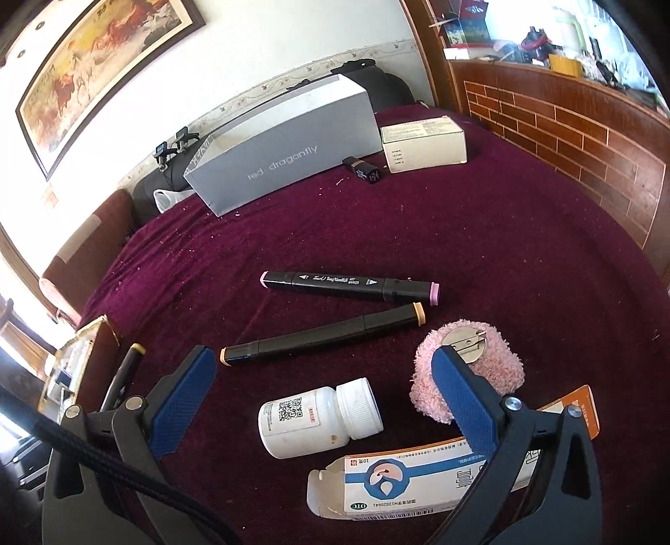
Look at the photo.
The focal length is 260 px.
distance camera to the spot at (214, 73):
109.9 centimeters
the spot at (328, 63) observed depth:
115.1 centimeters
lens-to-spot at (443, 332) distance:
11.9 centimeters
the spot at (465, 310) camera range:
14.4 centimeters
